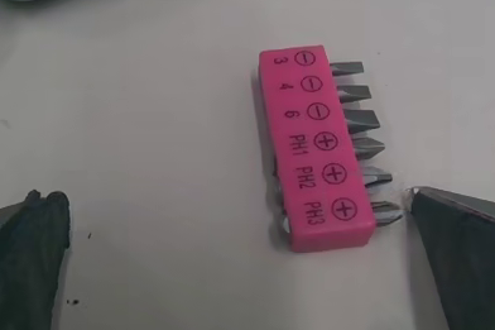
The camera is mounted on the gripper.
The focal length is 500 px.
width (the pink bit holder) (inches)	0.6
